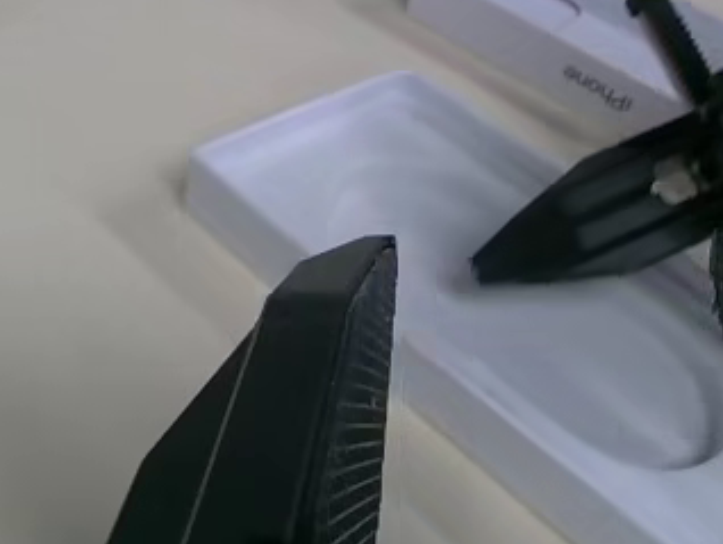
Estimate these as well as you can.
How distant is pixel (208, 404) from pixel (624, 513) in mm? roughly 144 mm
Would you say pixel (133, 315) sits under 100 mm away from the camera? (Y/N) N
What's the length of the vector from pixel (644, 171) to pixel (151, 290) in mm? I get 131 mm.
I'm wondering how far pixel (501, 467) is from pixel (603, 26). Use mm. Around 247 mm.
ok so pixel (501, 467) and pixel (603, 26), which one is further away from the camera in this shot Pixel (603, 26), it's more distant.
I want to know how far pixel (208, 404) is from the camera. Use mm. I'd estimate 74 mm.
